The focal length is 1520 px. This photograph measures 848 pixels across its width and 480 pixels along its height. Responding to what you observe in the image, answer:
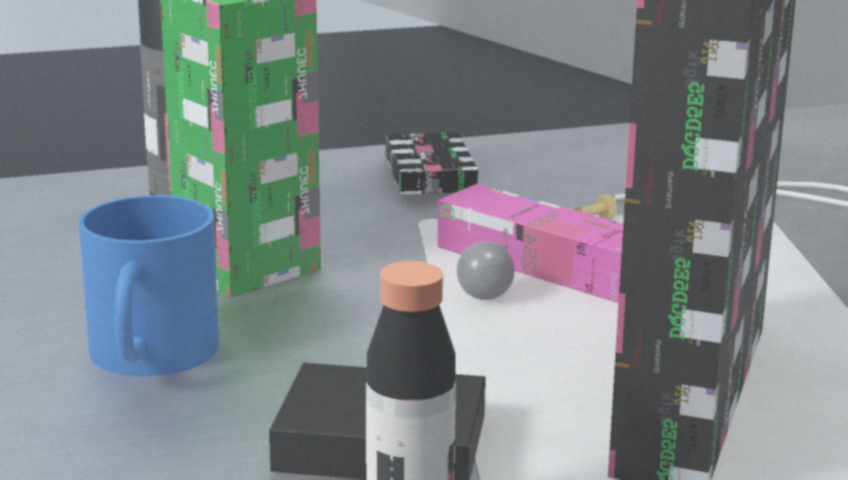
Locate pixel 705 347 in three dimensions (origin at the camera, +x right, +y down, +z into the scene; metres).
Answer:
(0.143, 0.055, 0.770)

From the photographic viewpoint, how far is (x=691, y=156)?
73.7 cm

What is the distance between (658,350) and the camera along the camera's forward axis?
2.556 feet

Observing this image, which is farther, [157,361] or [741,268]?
[157,361]

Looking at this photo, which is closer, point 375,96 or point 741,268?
point 741,268

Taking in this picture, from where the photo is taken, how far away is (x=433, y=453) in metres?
0.734

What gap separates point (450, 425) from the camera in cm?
73.8

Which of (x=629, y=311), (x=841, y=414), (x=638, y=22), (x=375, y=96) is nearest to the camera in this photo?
(x=638, y=22)

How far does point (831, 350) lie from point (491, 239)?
0.830ft

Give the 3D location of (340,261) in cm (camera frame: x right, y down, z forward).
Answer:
(-6.0, 1.6, 109.8)

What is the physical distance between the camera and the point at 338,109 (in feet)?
15.232

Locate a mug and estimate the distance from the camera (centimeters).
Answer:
(150, 284), 90.3 centimeters

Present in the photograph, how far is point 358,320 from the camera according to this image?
3.291 feet

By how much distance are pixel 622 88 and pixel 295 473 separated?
418.3 cm

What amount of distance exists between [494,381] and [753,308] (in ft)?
0.530

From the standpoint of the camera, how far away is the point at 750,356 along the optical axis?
93.4 centimetres

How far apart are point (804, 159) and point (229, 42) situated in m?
0.579

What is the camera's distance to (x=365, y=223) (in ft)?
3.838
